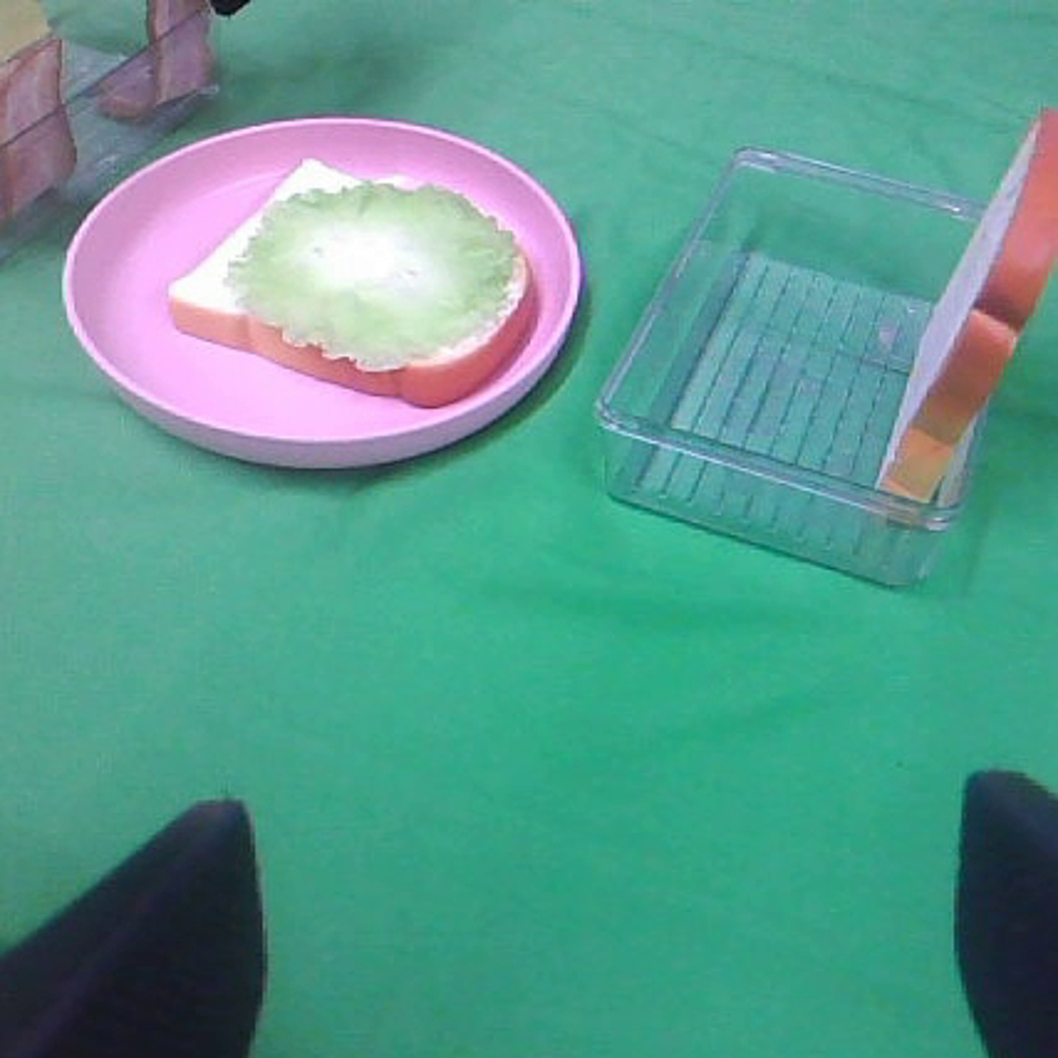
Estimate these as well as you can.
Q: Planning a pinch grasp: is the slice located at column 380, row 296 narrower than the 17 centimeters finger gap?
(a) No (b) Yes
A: (b)
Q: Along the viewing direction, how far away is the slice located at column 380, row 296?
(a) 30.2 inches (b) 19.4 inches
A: (b)
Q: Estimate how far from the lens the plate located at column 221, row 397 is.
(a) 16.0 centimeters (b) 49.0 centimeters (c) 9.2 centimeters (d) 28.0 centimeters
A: (b)
